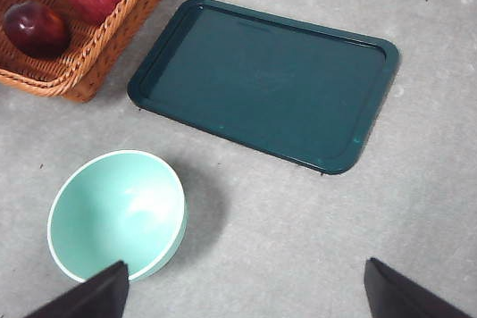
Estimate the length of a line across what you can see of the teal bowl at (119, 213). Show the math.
True size: about 11.9 cm
Opposite edges: (48, 217), (187, 214)
Size in the image = sqrt((187 - 48)^2 + (217 - 214)^2) = 139 px
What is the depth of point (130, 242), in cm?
38.5
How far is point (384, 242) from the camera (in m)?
0.348
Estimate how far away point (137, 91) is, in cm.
45.7
